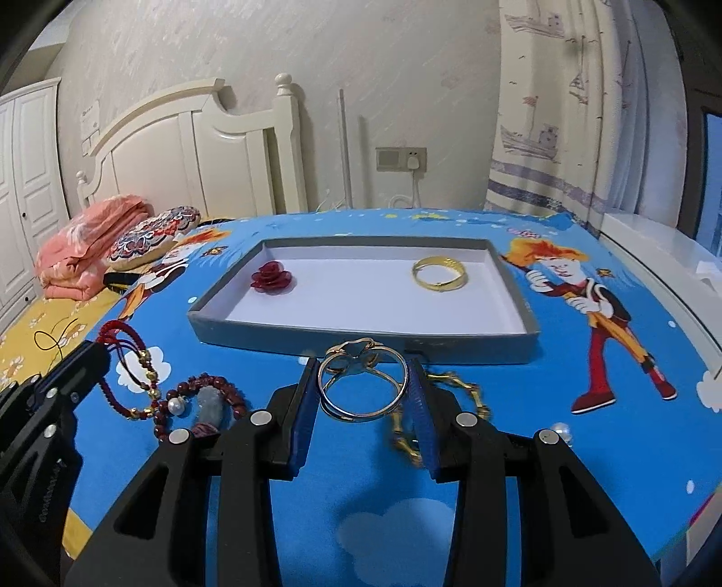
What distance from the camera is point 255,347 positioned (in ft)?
0.716

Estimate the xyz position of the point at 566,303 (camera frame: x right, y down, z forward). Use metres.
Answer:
(0.223, 0.006, 0.247)

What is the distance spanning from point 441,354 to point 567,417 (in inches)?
4.27

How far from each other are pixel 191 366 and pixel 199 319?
0.044 meters

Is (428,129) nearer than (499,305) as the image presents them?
No

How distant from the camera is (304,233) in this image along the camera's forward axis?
1.422ft

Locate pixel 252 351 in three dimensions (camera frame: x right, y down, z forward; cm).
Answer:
(-9.5, 4.5, 22.3)

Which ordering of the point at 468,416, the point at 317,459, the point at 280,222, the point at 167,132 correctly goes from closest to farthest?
the point at 468,416
the point at 317,459
the point at 280,222
the point at 167,132

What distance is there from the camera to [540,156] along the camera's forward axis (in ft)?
1.713

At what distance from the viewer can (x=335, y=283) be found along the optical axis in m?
0.300

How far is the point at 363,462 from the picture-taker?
14.1 cm

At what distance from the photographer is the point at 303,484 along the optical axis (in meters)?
0.129

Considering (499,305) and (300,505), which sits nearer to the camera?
(300,505)

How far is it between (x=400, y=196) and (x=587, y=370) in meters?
0.892

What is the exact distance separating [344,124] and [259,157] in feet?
1.095

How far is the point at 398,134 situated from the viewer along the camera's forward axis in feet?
2.726

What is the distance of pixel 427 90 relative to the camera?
0.727m

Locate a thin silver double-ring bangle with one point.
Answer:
[361, 389]
